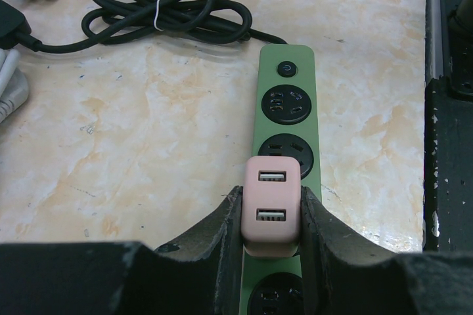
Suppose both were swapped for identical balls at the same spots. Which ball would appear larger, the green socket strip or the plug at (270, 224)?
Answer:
The plug
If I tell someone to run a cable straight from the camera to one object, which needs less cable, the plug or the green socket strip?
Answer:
The plug
